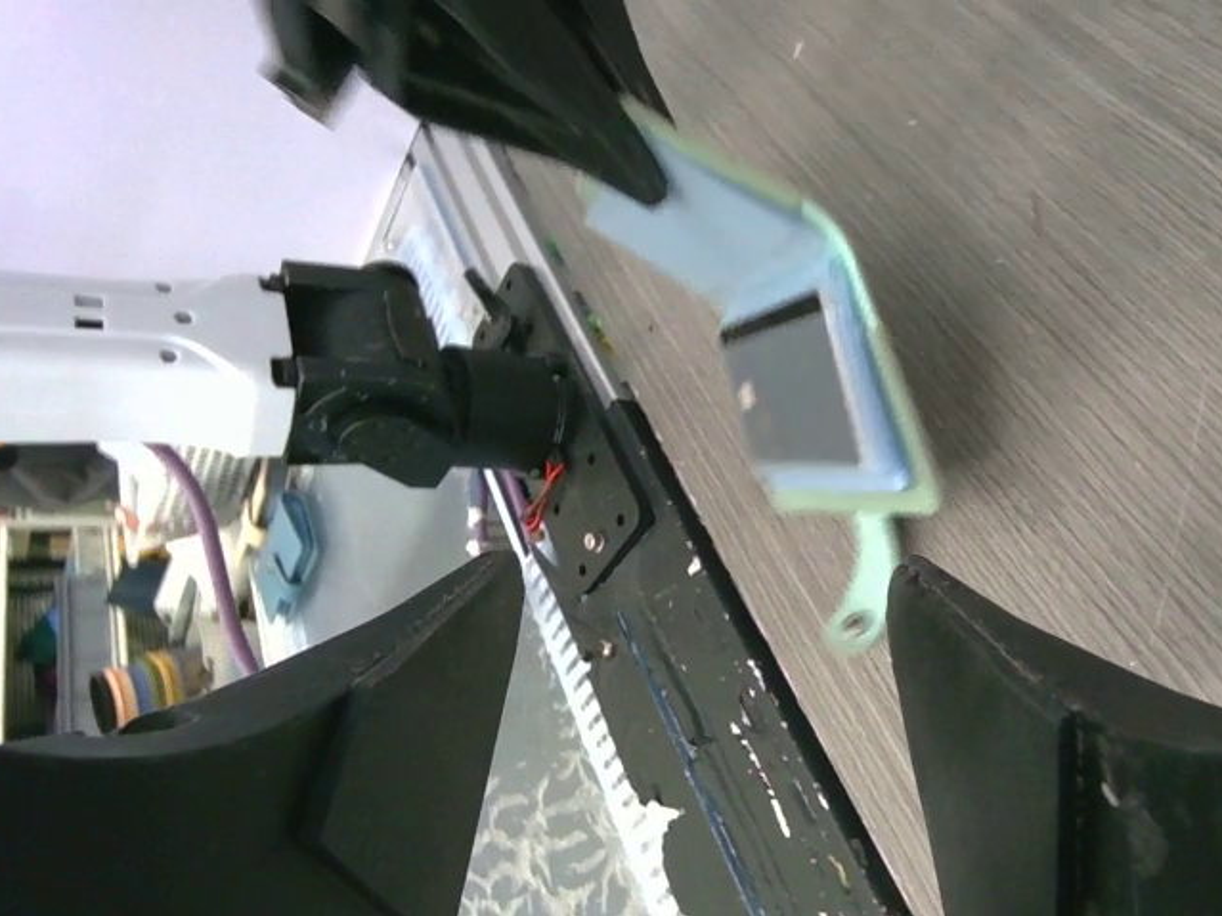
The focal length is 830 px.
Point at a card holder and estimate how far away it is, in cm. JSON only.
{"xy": [718, 239], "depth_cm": 25.2}
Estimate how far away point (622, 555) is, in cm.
40.6
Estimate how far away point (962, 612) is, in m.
0.109
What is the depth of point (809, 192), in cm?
33.5
